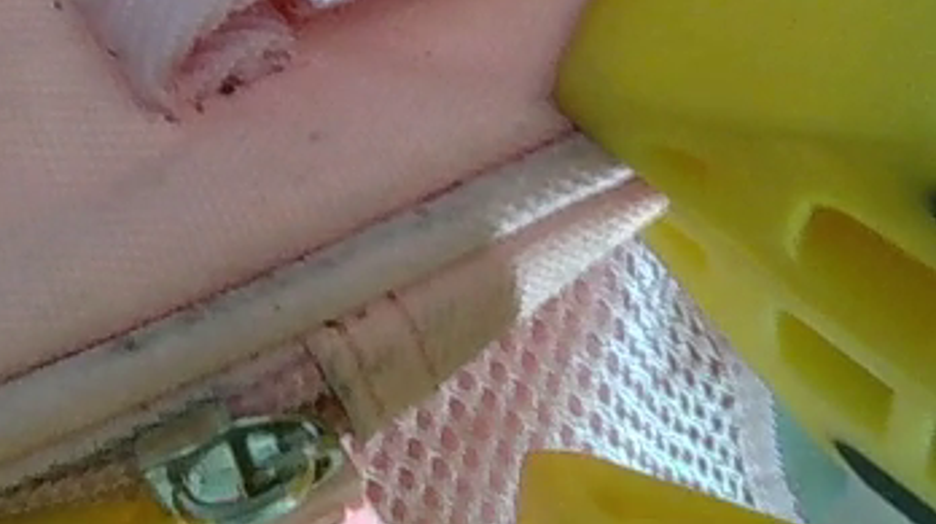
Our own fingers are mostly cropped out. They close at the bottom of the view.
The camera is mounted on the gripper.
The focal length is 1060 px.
[INFO] gripper tip distance to the metal zip slider at (251, 466) (centimetres): 1.6
